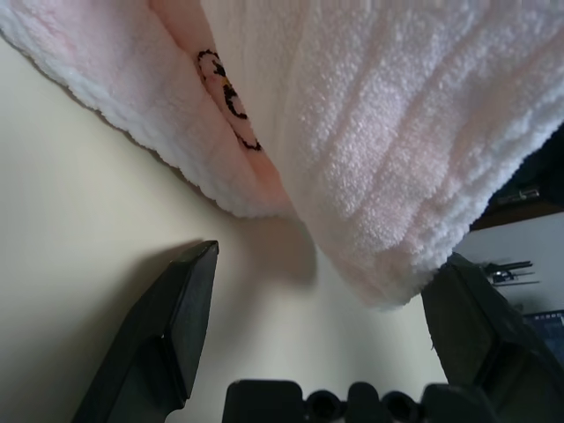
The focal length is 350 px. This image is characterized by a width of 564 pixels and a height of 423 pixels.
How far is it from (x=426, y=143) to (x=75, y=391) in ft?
0.340

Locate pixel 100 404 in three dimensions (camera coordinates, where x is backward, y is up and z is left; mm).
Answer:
(-60, -33, 32)

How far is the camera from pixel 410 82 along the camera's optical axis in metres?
0.077

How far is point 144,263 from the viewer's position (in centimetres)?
10.7

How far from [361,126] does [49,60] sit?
84 mm

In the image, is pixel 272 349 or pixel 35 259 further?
pixel 272 349

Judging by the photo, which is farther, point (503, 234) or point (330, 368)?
point (503, 234)

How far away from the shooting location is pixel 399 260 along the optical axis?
102mm

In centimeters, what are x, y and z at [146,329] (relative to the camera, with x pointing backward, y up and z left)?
(-7.5, -2.5, 2.9)

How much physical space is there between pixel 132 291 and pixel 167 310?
2.8cm

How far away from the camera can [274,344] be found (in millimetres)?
151

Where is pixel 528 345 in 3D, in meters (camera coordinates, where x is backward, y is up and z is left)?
(-0.069, -0.027, -0.049)

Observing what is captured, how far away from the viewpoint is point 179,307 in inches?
3.22

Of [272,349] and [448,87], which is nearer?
[448,87]

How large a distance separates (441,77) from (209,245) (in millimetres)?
84

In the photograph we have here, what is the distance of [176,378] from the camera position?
0.081 meters

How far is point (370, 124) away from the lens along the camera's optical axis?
0.273ft

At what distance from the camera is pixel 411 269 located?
0.335 feet

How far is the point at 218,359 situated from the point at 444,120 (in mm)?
103

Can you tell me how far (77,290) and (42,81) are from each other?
59mm

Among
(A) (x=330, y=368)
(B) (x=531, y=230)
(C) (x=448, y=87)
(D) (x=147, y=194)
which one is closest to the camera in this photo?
(C) (x=448, y=87)

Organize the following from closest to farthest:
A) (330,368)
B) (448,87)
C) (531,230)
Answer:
(448,87)
(330,368)
(531,230)

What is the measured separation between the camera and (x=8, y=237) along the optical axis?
7.9cm
